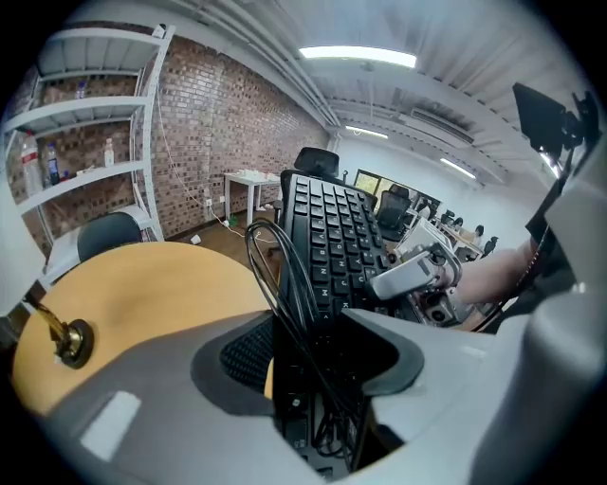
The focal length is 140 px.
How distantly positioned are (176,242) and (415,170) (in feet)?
21.016

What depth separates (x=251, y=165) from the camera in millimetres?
2185

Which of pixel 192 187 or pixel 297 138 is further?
pixel 297 138

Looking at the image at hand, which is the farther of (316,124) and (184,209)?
(316,124)

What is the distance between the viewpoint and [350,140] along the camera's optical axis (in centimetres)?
431.5

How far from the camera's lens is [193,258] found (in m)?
0.423

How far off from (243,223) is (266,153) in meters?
1.388

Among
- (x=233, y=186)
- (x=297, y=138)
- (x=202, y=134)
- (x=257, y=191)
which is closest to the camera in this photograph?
(x=202, y=134)

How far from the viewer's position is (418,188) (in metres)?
4.130

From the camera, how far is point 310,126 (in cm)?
321.3

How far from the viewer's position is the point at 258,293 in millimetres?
386

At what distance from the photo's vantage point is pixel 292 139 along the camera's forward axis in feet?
9.357

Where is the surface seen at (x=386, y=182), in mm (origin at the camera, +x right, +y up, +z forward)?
(2875, 2142, 4624)

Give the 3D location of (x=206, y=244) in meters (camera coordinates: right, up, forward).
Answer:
(-1.275, -0.053, 1.572)

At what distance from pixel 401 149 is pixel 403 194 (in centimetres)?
288.8

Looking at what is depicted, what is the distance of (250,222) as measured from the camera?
1965 millimetres

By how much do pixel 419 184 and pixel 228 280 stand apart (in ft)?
19.435
